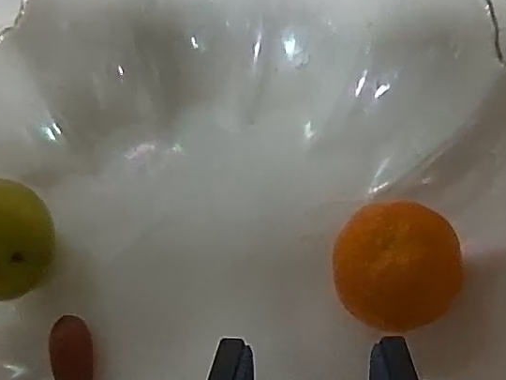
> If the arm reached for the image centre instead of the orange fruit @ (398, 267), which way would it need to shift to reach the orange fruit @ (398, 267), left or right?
right
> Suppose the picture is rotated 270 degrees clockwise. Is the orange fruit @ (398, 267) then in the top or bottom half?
top
